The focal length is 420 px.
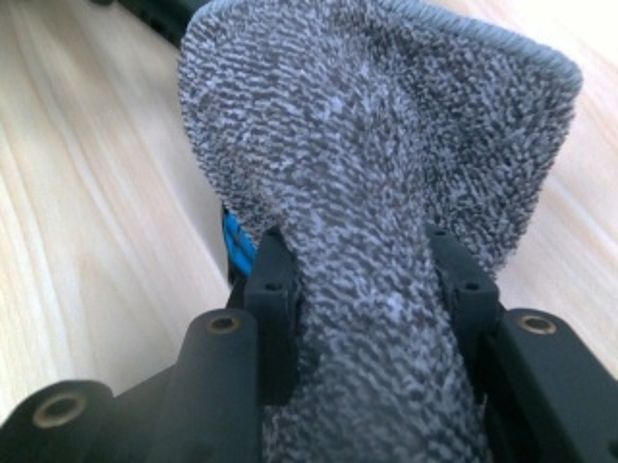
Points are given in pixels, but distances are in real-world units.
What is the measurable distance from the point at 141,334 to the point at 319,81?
0.096 metres

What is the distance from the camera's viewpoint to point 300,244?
0.274ft

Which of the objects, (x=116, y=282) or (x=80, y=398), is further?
(x=116, y=282)

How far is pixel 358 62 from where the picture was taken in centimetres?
9.6

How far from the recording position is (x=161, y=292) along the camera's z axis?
0.460 feet

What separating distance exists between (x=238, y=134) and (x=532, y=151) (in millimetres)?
66

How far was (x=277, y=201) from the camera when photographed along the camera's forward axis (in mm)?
88

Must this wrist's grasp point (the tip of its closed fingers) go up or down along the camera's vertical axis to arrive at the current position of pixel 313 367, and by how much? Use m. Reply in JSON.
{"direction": "down", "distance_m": 0.018}

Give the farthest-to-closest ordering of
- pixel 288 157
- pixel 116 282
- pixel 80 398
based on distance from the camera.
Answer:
pixel 116 282
pixel 288 157
pixel 80 398

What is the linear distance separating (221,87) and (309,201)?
35 millimetres

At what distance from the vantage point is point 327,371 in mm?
72

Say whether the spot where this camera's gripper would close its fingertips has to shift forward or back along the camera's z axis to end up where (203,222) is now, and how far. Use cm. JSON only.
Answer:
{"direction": "forward", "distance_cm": 3.7}

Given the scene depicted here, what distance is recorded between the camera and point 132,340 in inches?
5.29

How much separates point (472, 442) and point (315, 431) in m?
0.025

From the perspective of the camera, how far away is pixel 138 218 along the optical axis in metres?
0.151

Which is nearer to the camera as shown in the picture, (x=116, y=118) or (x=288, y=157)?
(x=288, y=157)

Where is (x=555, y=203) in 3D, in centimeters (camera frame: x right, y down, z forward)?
(8.8, -1.0, 14.8)

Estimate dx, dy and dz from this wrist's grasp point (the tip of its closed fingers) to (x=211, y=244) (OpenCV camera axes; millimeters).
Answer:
(-44, -2, 34)

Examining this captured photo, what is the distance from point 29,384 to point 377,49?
0.462 feet

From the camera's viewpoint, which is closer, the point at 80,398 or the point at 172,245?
the point at 80,398

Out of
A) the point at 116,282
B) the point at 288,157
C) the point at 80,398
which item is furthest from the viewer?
the point at 116,282

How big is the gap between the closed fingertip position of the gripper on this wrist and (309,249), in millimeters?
32

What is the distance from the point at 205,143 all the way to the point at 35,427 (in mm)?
67

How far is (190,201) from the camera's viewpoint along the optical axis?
0.503ft

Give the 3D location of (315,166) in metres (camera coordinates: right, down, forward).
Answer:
(0.001, -0.013, 0.087)

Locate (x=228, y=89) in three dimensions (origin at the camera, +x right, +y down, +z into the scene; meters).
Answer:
(-0.018, -0.032, 0.095)

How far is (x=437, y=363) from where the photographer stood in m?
0.069
